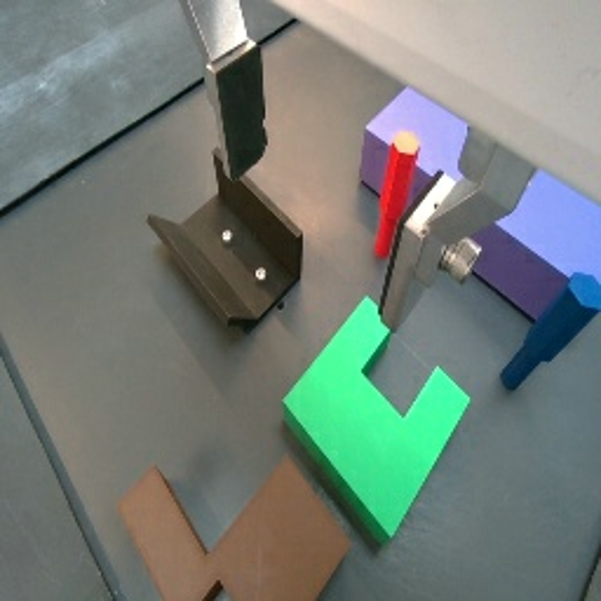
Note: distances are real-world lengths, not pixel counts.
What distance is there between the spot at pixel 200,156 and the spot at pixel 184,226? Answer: Somewhere around 9.0 cm.
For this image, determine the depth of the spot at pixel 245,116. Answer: That's 16.7 cm.
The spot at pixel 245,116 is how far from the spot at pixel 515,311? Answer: Roughly 29.4 cm.
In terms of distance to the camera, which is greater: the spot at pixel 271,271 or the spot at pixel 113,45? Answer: The spot at pixel 113,45.
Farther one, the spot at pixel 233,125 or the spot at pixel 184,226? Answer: It's the spot at pixel 184,226.
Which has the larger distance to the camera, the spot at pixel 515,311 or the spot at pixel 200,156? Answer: It's the spot at pixel 200,156.
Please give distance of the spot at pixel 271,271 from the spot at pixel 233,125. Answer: They're about 18.9 cm apart.
